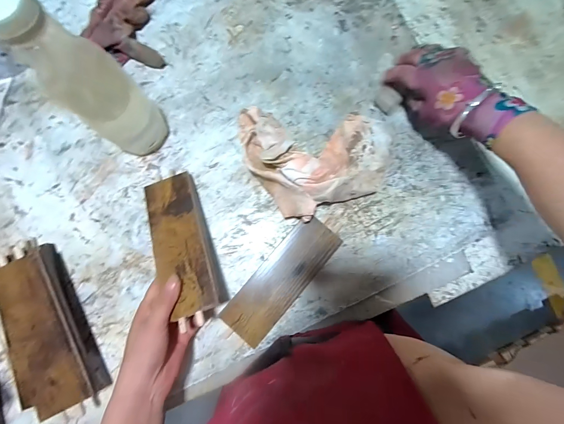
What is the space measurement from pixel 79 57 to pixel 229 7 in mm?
279

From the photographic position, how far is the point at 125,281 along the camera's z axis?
384 mm

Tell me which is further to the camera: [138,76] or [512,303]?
[512,303]

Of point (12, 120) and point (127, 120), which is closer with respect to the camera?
point (127, 120)

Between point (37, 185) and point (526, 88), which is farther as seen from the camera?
point (526, 88)

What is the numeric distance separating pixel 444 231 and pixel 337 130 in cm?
21.4

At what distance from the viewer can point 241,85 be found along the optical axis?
424 millimetres

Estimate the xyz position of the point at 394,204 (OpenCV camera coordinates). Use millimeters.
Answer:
(164, -11, 409)

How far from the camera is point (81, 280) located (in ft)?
1.258

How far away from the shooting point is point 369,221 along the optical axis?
1.325 feet

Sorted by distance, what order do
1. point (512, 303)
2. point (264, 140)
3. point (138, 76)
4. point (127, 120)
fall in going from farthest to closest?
point (512, 303)
point (138, 76)
point (264, 140)
point (127, 120)

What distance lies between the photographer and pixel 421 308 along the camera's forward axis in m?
1.340

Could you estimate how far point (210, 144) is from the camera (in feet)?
1.353

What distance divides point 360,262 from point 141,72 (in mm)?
428

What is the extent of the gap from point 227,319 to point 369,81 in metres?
0.404

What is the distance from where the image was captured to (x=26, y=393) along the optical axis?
0.329 meters

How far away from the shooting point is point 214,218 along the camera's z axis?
0.398 metres

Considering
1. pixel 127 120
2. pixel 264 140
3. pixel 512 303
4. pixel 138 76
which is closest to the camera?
pixel 127 120

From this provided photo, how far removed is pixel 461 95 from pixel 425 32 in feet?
0.730

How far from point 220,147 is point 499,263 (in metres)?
0.448

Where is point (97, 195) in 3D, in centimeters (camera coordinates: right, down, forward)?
(-26.4, -2.4, 40.0)

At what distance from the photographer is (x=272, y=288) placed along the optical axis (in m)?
0.378

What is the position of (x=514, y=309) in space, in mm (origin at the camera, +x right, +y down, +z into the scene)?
(941, 394, 1131)
